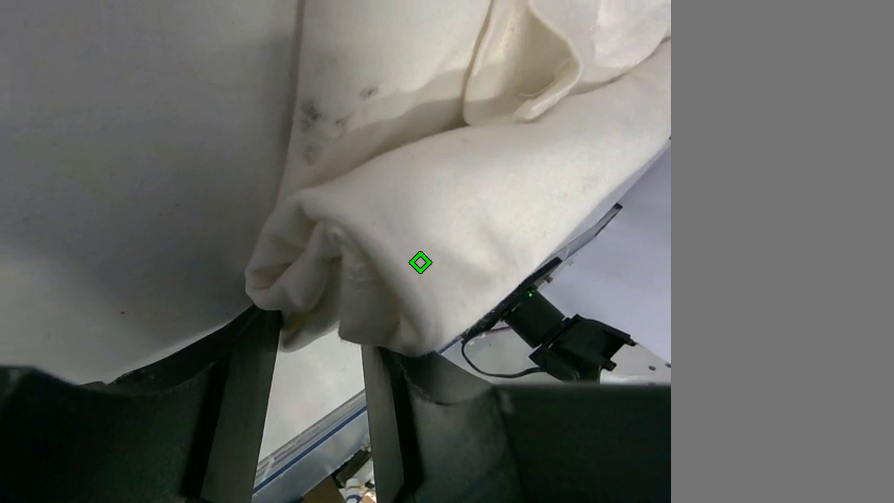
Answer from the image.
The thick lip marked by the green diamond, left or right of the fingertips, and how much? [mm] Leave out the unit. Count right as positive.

+26

